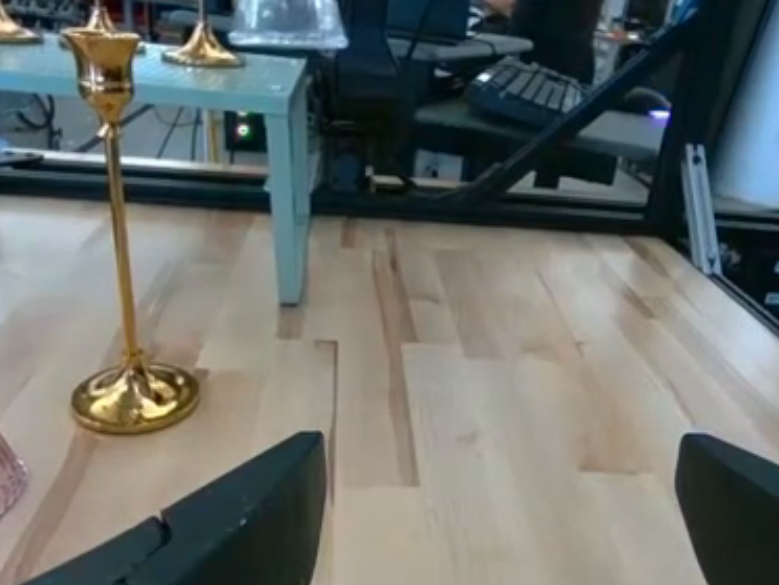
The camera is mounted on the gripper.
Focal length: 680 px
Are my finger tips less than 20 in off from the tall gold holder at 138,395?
Yes.
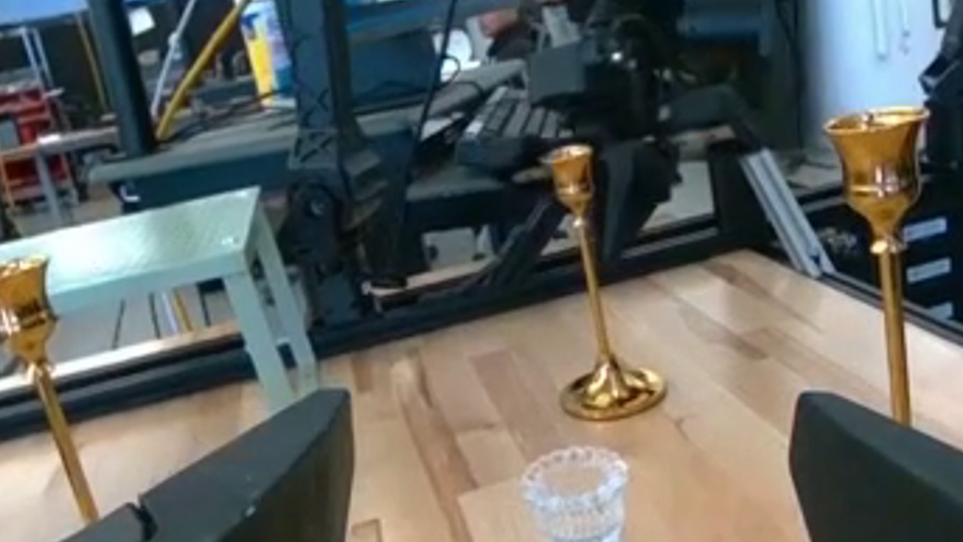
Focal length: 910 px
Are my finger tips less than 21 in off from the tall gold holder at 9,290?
Yes.
